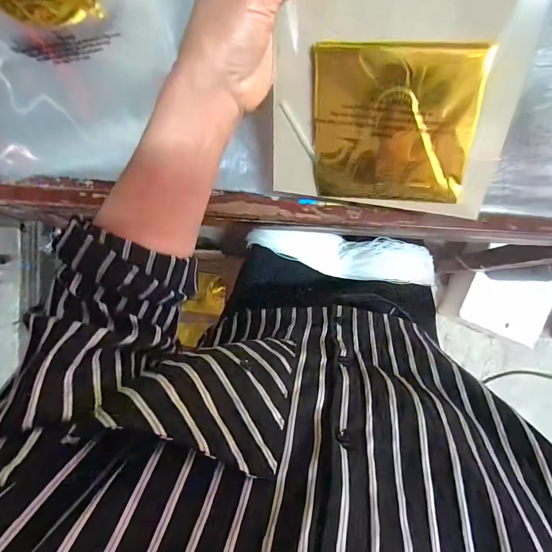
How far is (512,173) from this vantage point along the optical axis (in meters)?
0.36

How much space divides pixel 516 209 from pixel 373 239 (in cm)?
22.0

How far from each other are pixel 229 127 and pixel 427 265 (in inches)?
16.59

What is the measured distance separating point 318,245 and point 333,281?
0.27 m

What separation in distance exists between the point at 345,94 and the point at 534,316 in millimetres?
920

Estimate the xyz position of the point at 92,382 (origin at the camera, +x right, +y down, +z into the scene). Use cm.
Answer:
(-12.5, 7.4, 24.2)

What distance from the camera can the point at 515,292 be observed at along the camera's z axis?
85.0 centimetres

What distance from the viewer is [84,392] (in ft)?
0.76

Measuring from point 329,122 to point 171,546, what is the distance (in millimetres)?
307

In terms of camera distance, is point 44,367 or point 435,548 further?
point 44,367

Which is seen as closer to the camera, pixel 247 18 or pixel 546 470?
pixel 546 470

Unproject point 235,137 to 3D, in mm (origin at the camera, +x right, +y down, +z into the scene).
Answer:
(-41, -155, 394)

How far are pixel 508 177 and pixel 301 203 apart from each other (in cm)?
23.8

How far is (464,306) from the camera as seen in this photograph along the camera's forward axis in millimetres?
886

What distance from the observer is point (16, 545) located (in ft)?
0.52

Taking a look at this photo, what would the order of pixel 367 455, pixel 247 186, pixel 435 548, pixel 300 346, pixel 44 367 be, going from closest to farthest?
1. pixel 435 548
2. pixel 367 455
3. pixel 44 367
4. pixel 300 346
5. pixel 247 186

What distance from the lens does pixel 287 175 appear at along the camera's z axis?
13.12 inches

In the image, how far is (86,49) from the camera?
41.5cm

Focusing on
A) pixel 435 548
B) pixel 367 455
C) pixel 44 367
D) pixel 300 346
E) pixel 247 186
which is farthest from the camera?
pixel 247 186

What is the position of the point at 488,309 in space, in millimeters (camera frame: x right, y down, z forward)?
(601, 94, 868)

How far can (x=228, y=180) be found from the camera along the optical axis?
38.7cm

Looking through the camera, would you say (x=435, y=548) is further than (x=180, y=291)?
No

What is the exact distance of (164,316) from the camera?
1.061 ft
